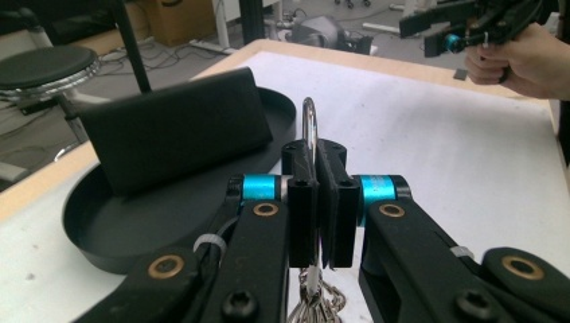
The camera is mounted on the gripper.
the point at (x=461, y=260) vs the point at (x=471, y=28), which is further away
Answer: The point at (x=471, y=28).
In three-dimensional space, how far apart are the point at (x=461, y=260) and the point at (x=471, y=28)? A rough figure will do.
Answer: Approx. 32 cm.
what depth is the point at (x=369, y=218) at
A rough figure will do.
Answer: Approx. 8 cm.
